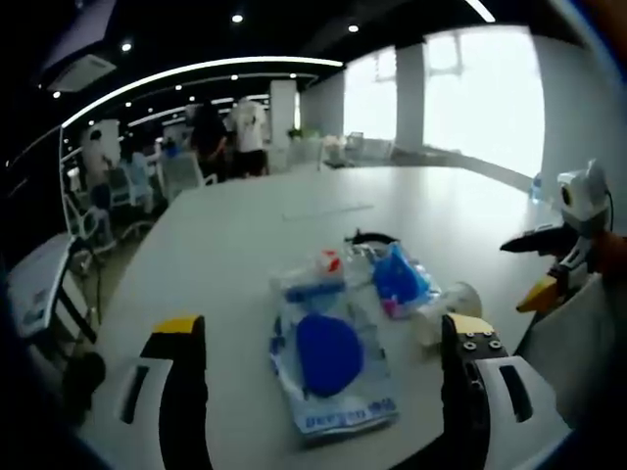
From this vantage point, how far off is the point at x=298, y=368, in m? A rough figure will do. 0.19m
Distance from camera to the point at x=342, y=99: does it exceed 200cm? yes
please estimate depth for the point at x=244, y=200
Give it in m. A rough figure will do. 0.72m
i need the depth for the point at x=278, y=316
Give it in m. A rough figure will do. 0.25m
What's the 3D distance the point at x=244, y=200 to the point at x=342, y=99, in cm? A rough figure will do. 426cm
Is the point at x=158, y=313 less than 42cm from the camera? yes
